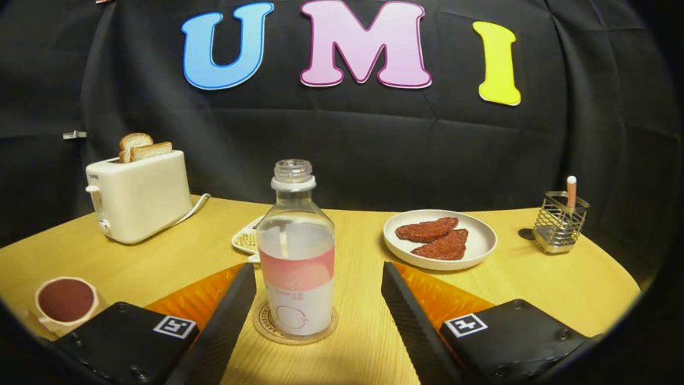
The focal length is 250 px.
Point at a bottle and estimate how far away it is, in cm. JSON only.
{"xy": [295, 254], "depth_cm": 14.9}
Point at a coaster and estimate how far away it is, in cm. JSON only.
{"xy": [265, 332], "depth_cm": 18.2}
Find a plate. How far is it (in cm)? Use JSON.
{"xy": [478, 240], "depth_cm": 34.4}
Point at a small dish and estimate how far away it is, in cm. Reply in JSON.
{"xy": [245, 238], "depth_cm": 35.6}
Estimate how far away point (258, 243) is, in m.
0.16
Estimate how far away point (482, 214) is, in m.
0.47
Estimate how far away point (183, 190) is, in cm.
47.0
